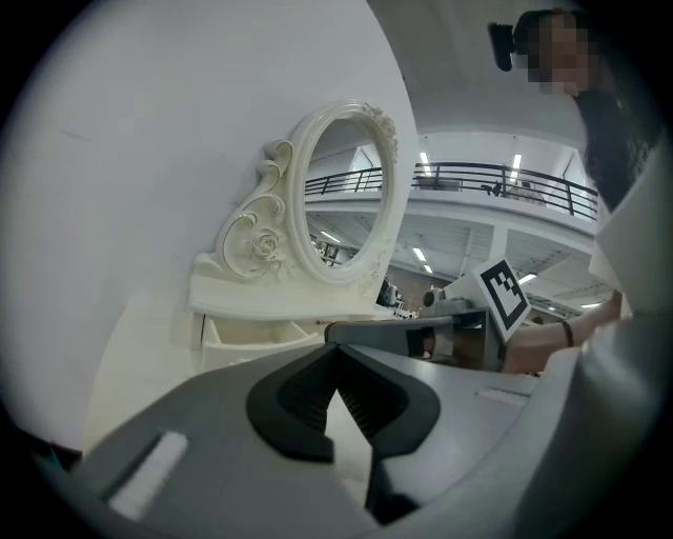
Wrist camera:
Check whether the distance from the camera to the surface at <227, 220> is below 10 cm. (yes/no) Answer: no
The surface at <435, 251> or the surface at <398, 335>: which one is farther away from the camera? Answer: the surface at <435, 251>
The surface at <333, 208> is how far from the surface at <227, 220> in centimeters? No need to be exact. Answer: 425 cm
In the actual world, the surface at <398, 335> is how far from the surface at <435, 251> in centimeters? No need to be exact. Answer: 533 cm
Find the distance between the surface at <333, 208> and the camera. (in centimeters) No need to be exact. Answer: 423 cm
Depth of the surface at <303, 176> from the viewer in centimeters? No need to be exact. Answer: 33 cm
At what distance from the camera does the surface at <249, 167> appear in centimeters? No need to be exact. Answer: 29 cm
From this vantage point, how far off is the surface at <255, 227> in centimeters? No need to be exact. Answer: 30 cm
